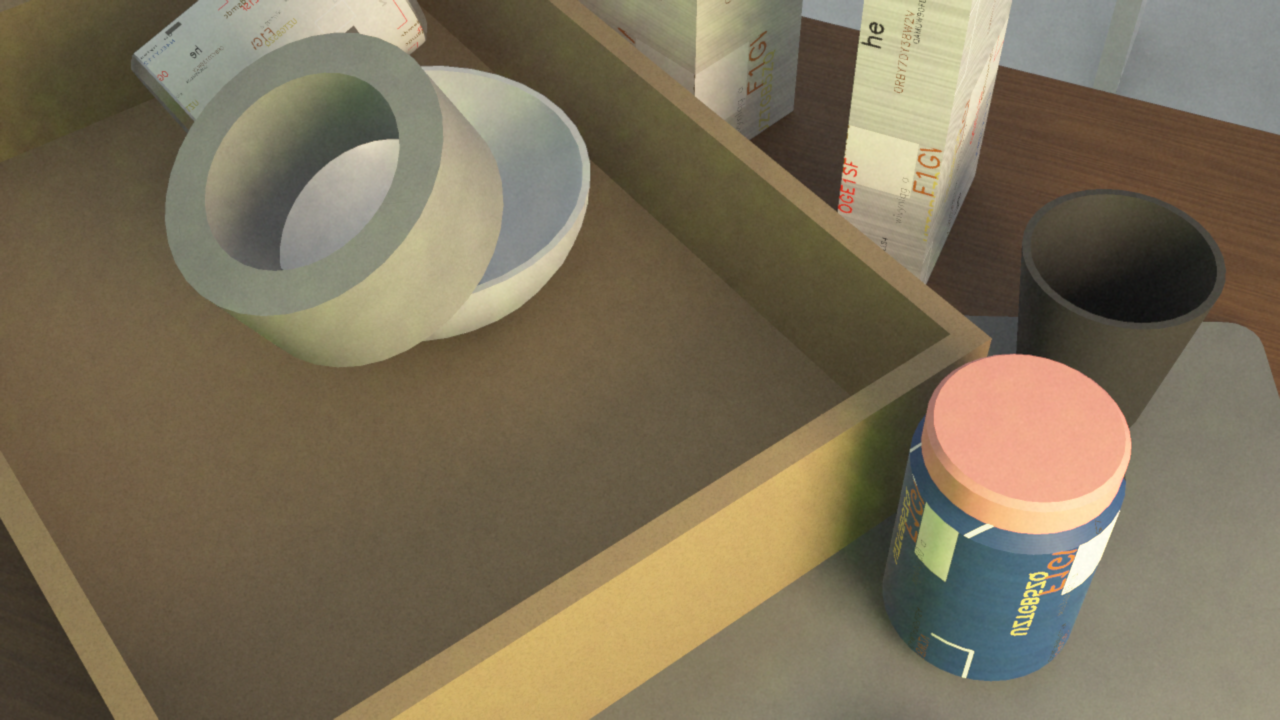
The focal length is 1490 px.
Would you say the jar at (1004, 515) is behind the cup at (1117, 280), depth-wise, from the camera's view? Write 1 for yes and 0 for no. 0
How far is the jar at (1004, 515) located from the point at (389, 661) (centimetres)? around 21.5 cm
Can you estimate how far the point at (1205, 221) is from the cup at (1117, 280) (centimetres)? around 10.7 cm
How far apart, point to point, are the point at (257, 313) and the point at (1178, 459) (centimetres)? around 34.5 cm
What's the distance from my viewpoint to the point at (764, 145) (centimetres)? around 69.7 cm
I'd like the distance from the camera to the point at (257, 313). I need it in centimetres. around 49.4 cm
What's the distance to the point at (602, 536) from the camera position (centimetres)? around 54.5 cm
